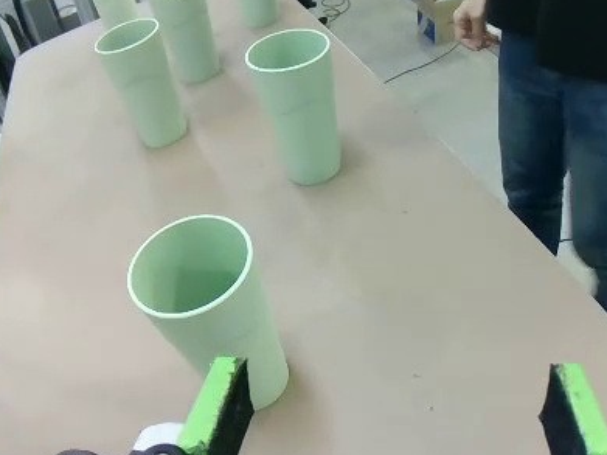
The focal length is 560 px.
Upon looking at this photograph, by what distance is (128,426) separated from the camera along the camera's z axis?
476 millimetres

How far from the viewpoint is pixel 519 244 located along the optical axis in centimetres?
53.4

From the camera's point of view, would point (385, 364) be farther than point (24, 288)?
No

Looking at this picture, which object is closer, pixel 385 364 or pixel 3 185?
pixel 385 364

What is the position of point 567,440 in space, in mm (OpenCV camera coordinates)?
(56, 47, 107)

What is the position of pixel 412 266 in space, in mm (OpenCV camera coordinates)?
(106, 39, 542)

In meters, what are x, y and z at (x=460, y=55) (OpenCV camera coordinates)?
(0.751, -0.837, 2.549)

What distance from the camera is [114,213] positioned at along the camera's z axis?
0.69 metres

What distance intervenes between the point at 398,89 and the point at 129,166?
1873 mm

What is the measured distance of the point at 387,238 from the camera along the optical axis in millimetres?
573

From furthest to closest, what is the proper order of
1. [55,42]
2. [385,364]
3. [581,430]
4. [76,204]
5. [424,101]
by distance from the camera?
[424,101] → [55,42] → [76,204] → [385,364] → [581,430]

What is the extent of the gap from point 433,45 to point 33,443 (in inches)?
102.77

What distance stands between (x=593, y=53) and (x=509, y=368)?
0.49 m

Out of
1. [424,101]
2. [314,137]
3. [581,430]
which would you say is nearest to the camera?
[581,430]

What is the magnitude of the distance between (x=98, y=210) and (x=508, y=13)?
66.6cm

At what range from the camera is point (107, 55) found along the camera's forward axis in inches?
25.35

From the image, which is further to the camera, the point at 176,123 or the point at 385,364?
the point at 176,123

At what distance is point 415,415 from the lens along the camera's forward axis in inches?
17.11

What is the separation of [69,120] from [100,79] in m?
0.12

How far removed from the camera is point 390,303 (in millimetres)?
516

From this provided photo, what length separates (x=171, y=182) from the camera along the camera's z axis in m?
0.70

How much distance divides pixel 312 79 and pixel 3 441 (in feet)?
1.58

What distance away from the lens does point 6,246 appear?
684mm
